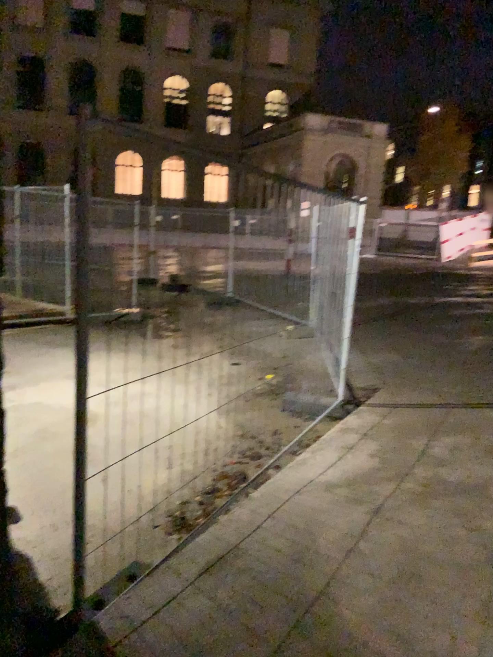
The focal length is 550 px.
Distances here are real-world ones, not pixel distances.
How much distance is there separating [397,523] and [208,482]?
3.76ft

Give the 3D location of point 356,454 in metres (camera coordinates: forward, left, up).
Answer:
(3.86, -0.79, -0.94)

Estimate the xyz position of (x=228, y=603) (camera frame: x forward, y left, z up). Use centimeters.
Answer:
(207, 6, -107)

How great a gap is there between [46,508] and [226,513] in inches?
42.3

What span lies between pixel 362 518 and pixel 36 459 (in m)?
2.21

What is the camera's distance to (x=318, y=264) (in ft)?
13.6

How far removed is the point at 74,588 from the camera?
6.51ft

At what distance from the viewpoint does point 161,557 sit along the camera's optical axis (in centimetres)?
241

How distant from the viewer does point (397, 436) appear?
4.32 meters

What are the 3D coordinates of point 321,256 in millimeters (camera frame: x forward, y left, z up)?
(4152, -572, 491)

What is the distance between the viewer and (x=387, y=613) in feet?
6.95

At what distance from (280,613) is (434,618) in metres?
0.61

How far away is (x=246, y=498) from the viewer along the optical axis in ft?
10.0

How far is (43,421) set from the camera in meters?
4.35

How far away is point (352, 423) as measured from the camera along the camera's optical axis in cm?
459

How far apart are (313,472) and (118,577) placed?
1.53m

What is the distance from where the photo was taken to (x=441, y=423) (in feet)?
15.5
